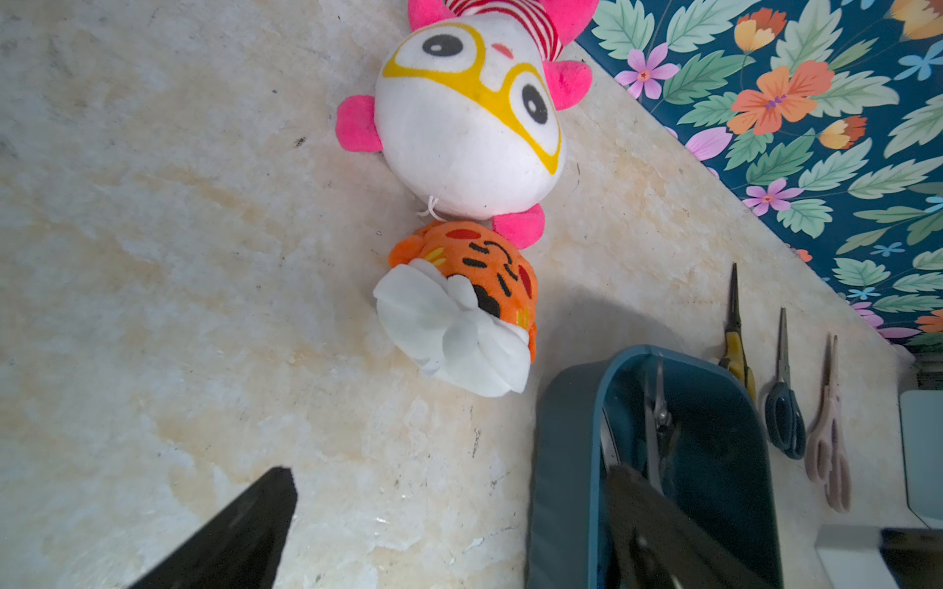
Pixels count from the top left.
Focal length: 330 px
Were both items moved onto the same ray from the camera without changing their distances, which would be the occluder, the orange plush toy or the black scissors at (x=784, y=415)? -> the orange plush toy
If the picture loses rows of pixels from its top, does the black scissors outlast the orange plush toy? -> yes
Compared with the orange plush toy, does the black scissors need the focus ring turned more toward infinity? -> yes
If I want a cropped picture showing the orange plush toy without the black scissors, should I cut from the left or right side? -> right
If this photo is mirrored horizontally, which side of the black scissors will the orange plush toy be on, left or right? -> right
